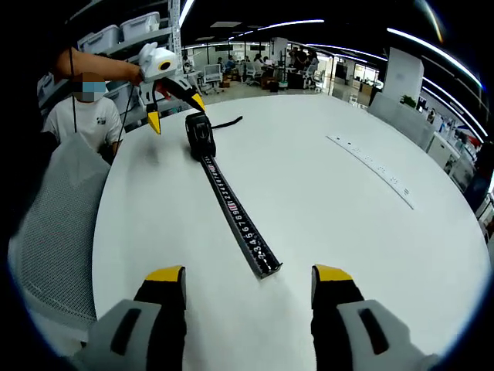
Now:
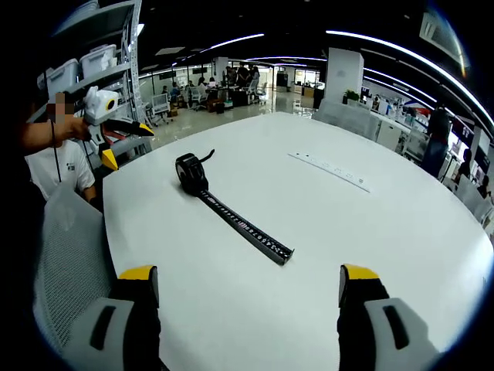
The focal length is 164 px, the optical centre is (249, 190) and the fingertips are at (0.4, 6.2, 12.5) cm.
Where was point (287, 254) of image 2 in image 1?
[271, 266]
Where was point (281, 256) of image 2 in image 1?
[261, 266]
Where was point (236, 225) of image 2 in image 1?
[224, 204]
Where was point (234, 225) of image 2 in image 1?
[222, 203]
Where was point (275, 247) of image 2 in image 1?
[260, 251]
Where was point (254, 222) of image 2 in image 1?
[248, 209]
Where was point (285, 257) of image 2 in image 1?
[267, 269]
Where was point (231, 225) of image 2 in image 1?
[220, 203]
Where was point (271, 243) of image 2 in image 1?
[256, 243]
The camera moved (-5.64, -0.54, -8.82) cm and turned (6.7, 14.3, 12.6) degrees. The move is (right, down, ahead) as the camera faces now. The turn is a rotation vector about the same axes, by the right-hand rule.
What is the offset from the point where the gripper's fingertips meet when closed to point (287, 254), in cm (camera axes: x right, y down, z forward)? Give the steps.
In image 1: (271, 266)
Lens distortion: small
With the camera's turn undone = (271, 266) rotated by (-6.7, -14.3, -12.6) degrees = (249, 287)
Disparity in x = 249 - 287 = -38 px
Pixels from centre = 249 - 249 = 0 px
Depth = (focal length * move right - pixels from centre * move ahead) / disparity = (164 * (-5.64) - 0 * (-8.82)) / (-38) = (-924.96 - 0) / (-38) = -924.96 / (-38) = 24.3 cm
Right of the camera: about 6.0 cm
Down from the camera: about 10.1 cm
From the fingertips = (right, down, depth) - fingertips = (6.0, 10.1, 24.3) - (0.4, 6.2, 12.5) = (5.6, 3.9, 11.8) cm
Would closing now pinch that exact spot? no
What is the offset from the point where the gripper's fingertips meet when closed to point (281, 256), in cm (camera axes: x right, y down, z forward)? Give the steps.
In image 1: (261, 266)
Lens distortion: small
With the camera's turn undone = (261, 266) rotated by (-6.7, -14.3, -12.6) degrees = (239, 290)
Disparity in x = 239 - 281 = -42 px
Pixels from centre = 239 - 249 = -10 px
Depth = (focal length * move right - pixels from centre * move ahead) / disparity = (164 * (-5.64) - (-10) * (-8.82)) / (-42) = (-924.96 - 88.2) / (-42) = -1013.16 / (-42) = 24.1 cm
Right of the camera: about 5.0 cm
Down from the camera: about 10.3 cm
From the fingertips = (right, down, depth) - fingertips = (5.0, 10.3, 24.1) - (0.4, 6.2, 12.5) = (4.6, 4.1, 11.6) cm
Would closing now pinch that exact spot? no
